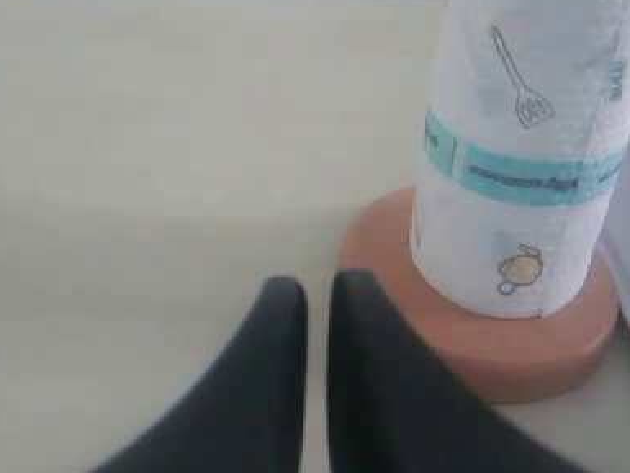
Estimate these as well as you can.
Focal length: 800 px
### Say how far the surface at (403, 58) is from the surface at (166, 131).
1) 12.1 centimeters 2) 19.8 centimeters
2

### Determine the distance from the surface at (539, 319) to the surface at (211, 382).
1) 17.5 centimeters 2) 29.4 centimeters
2

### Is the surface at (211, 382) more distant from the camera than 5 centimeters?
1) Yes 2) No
1

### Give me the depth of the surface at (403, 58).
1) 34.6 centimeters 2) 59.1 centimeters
2

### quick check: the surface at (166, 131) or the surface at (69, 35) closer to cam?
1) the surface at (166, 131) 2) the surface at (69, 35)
1

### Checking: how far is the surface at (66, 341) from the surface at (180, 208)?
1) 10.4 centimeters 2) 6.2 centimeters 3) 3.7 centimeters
1

